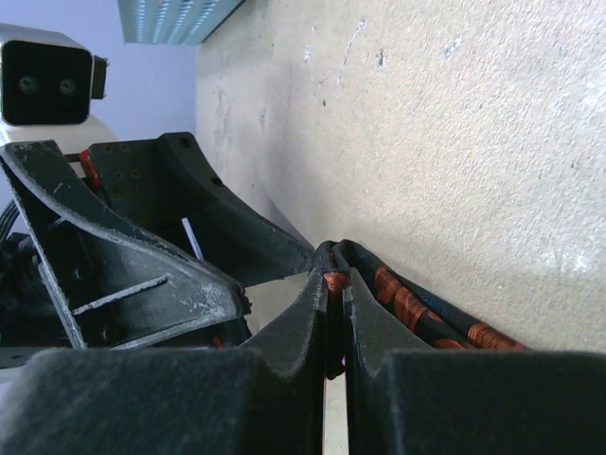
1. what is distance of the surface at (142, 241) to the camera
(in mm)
174 mm
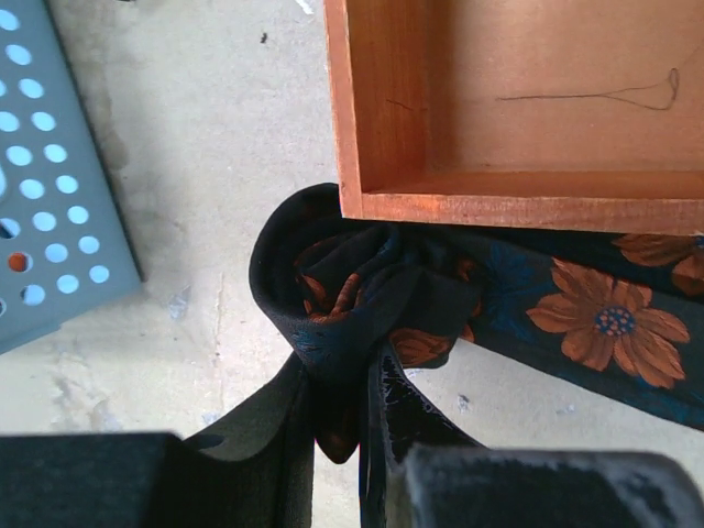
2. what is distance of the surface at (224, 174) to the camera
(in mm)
206 mm
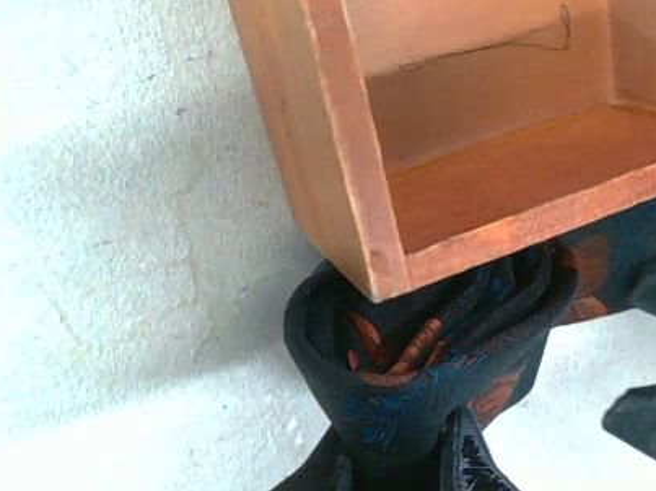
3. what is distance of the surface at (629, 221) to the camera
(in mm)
175 mm
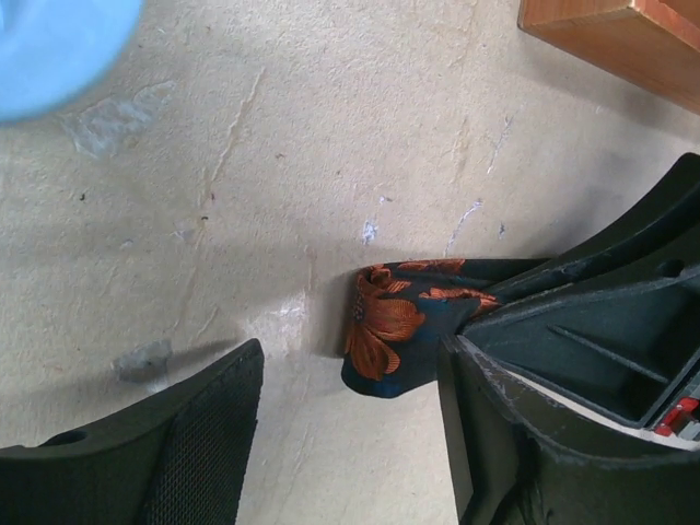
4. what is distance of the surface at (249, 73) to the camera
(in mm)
139 mm
